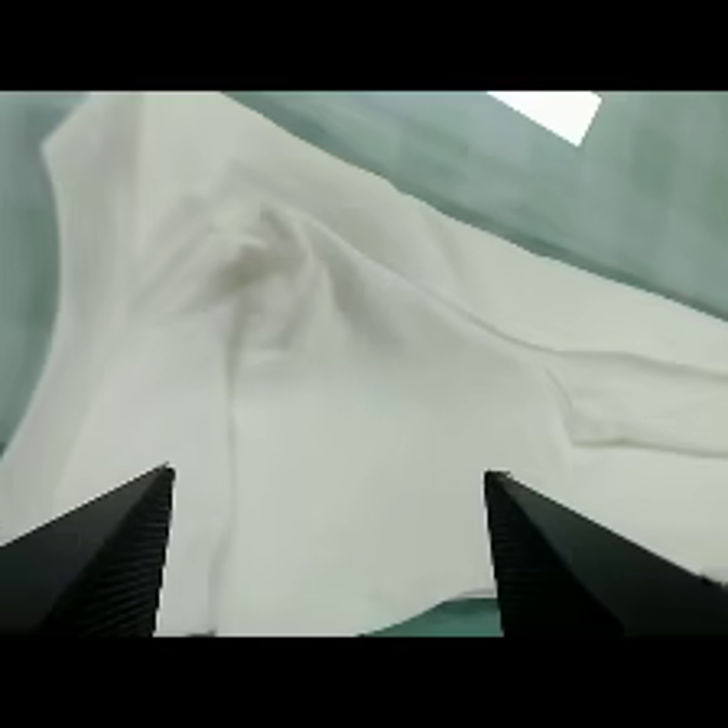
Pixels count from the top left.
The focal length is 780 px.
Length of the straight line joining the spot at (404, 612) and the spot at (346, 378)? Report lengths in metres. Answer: 0.110m
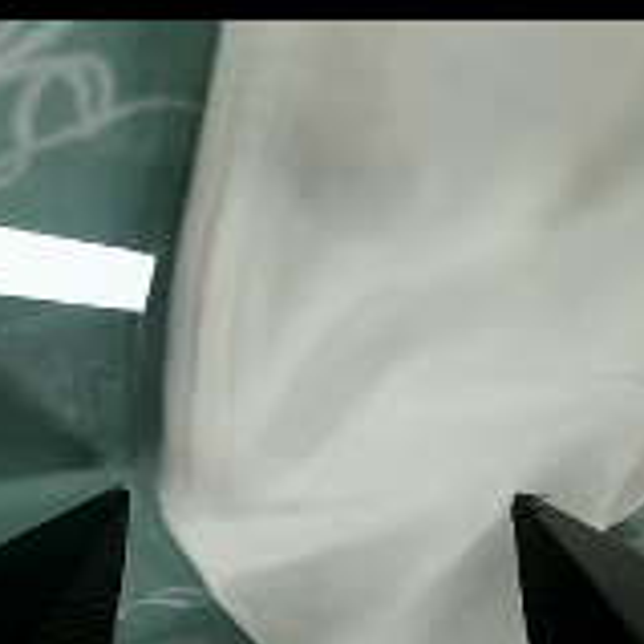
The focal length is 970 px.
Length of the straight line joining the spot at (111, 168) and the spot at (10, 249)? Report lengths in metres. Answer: 0.018m
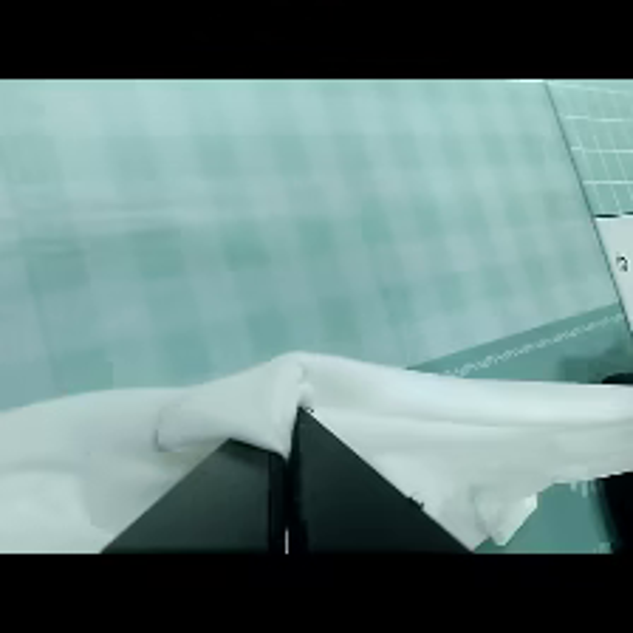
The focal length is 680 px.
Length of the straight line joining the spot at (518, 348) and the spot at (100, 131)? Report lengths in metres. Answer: 0.473m
